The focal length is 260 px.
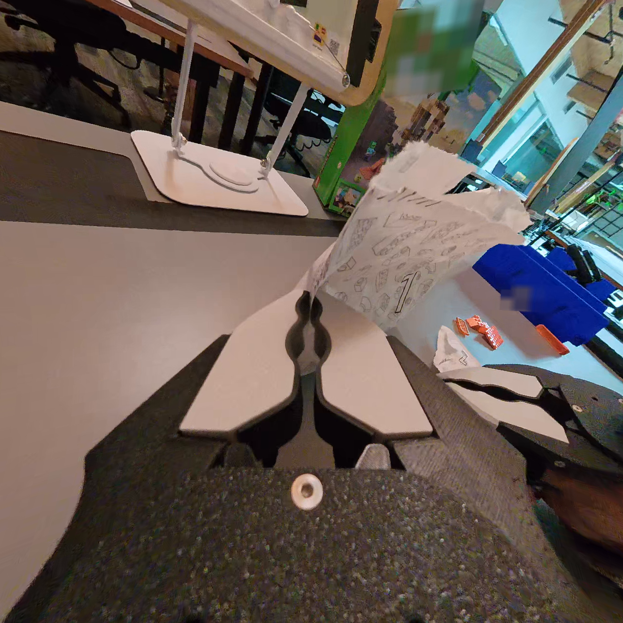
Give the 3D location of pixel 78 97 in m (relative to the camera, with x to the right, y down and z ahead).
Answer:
(-1.474, -1.355, 1.655)

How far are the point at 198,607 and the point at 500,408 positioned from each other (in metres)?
0.224

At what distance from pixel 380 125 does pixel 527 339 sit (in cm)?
48.6

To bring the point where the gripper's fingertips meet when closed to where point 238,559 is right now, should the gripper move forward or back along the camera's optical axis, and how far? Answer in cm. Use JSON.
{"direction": "back", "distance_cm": 10.3}

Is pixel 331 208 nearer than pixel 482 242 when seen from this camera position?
No

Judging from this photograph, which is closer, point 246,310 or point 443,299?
point 246,310

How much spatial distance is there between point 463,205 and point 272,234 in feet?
0.864

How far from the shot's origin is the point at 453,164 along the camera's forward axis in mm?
117

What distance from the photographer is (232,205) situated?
13.57 inches

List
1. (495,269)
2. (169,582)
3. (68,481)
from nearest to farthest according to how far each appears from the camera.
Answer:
(169,582) < (68,481) < (495,269)

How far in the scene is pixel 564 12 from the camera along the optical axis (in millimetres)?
4580

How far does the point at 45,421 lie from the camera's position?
0.137 m

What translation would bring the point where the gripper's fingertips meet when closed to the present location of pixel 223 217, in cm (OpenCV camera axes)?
(-10.8, -10.7, 18.1)

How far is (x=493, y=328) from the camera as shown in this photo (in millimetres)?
446

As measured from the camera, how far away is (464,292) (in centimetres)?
53.7

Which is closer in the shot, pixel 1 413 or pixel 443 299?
pixel 1 413

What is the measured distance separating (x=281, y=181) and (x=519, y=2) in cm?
693.6

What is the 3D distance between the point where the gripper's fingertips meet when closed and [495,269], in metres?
0.703

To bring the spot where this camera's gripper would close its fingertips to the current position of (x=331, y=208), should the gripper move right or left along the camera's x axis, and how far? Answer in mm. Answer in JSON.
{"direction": "right", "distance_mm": 37}

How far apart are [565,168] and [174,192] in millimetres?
1226

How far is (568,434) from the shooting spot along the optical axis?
7.05 inches

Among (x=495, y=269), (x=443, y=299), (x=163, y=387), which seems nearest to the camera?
(x=163, y=387)

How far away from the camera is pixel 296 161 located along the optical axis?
2466 mm

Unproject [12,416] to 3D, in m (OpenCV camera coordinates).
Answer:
(-0.151, 0.053, 0.132)

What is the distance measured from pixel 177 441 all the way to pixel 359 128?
0.481m

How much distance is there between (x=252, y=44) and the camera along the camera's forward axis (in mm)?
268

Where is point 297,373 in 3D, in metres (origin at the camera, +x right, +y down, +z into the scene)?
(-0.004, 0.019, 0.079)
